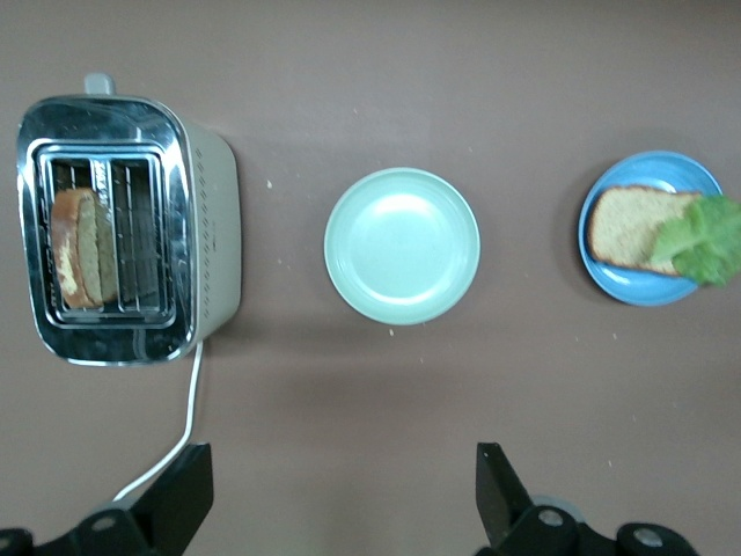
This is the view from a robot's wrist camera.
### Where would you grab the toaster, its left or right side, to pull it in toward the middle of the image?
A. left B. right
B

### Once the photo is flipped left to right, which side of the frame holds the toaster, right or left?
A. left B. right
B

